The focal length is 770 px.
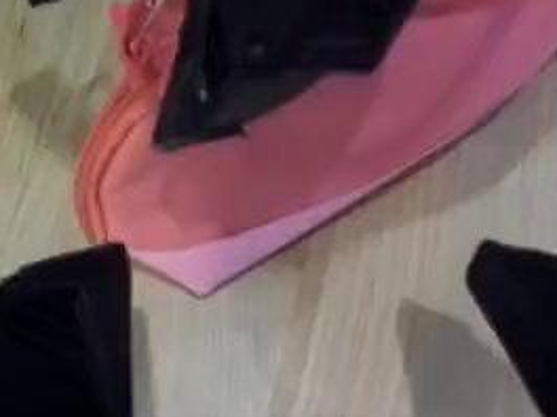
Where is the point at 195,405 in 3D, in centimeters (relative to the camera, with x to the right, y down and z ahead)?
(-3.1, 7.4, 28.6)

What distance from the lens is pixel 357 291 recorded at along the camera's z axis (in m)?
0.303

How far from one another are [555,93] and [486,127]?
0.031 meters

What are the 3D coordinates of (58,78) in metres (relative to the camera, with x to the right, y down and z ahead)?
(-0.096, -0.057, 0.327)

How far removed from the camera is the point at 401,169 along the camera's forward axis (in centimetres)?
32.0

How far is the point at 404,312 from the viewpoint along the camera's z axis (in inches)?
11.87

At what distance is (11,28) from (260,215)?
0.154 metres

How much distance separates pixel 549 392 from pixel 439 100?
4.52 inches

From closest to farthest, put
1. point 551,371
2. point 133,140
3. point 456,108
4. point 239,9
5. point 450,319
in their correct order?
1. point 239,9
2. point 551,371
3. point 133,140
4. point 456,108
5. point 450,319

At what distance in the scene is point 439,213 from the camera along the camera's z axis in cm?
31.5

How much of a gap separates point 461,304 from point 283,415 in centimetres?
7.8

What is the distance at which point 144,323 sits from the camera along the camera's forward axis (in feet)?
0.965

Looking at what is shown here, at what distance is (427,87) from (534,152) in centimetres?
8.0

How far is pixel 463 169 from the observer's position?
0.321 m

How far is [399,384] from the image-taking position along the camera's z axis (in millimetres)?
293

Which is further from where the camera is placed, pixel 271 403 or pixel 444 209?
pixel 444 209

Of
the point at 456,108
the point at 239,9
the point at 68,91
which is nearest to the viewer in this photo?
the point at 239,9

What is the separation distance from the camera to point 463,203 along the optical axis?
31.6cm

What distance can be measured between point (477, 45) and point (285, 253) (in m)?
0.102

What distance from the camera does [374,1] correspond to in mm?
153

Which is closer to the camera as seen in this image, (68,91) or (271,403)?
(271,403)

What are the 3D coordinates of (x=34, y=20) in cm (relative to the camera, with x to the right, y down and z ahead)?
(-11.0, -8.6, 33.6)

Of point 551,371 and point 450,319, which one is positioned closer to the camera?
point 551,371
